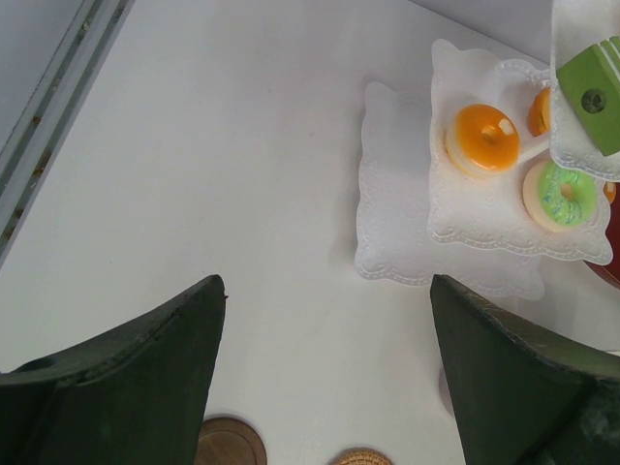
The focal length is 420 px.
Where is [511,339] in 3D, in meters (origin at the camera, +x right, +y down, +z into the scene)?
(0.042, 0.022, 0.084)

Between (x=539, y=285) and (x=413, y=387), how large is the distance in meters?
0.203

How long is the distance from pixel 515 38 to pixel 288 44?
0.336 metres

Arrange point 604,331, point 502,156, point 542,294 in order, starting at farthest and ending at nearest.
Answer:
point 604,331 → point 542,294 → point 502,156

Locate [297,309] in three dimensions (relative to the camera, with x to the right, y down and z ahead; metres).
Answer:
(-0.012, 0.082, 0.446)

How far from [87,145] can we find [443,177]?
35.7cm

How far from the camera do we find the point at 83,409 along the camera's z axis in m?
0.067

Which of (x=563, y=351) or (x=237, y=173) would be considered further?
(x=237, y=173)

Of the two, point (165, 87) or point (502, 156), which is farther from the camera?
point (165, 87)

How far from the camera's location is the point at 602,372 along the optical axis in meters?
0.060

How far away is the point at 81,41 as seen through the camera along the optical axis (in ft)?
1.626

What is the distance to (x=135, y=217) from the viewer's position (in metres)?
0.433

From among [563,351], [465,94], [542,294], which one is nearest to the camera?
[563,351]

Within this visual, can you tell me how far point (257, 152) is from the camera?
18.77 inches

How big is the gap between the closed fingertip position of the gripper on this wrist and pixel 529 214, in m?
0.300

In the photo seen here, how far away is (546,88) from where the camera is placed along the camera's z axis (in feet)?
1.197

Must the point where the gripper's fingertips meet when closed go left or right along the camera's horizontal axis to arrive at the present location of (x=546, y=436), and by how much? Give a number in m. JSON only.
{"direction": "right", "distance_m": 0.034}

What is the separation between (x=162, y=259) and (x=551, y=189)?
37.8cm

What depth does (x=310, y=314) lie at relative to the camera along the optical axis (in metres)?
0.448

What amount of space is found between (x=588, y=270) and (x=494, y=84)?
31.8 cm

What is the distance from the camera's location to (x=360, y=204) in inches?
18.87

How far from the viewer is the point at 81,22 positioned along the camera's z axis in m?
0.511

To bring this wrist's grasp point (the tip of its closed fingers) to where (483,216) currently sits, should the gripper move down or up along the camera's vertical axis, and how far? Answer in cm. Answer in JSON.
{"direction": "up", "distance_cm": 3.3}

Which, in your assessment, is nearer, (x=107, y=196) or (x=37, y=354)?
(x=37, y=354)

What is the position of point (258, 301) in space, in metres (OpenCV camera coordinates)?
(-0.053, 0.073, 0.439)

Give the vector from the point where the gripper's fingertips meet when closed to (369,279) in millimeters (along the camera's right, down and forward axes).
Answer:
(59, 33, 305)
